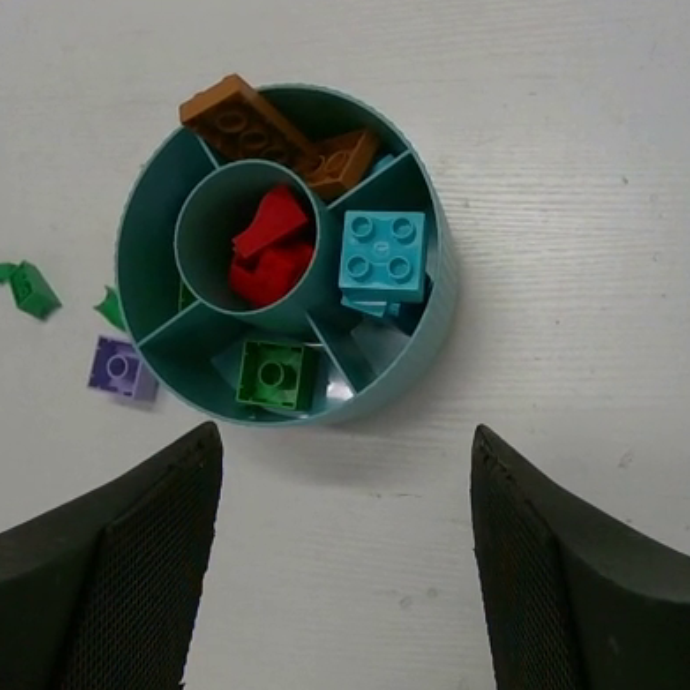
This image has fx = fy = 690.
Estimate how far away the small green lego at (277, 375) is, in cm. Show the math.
True span ≈ 3.7 cm
Endpoints: (240, 370), (315, 381)
Apparent span = sqrt((315 - 240)^2 + (381 - 370)^2) = 76 px
Distance = focal length * true span / apparent span = 690 * 3.7 / 76 = 33.6 cm
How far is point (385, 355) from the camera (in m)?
0.34
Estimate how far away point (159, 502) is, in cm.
10.7
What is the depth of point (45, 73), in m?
0.45
